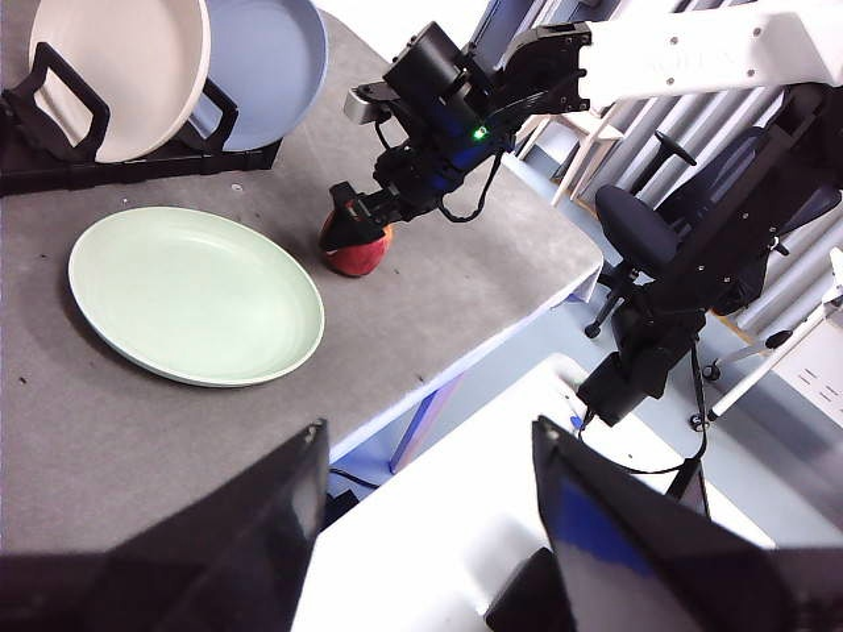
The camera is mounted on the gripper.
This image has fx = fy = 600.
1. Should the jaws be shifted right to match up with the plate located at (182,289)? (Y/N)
N
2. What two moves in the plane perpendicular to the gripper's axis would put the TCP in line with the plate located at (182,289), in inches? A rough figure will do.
left by 8 inches, down by 3 inches
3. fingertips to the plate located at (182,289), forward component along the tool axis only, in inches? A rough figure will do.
15 inches
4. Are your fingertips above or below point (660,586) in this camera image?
above
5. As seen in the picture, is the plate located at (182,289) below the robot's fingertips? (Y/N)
N
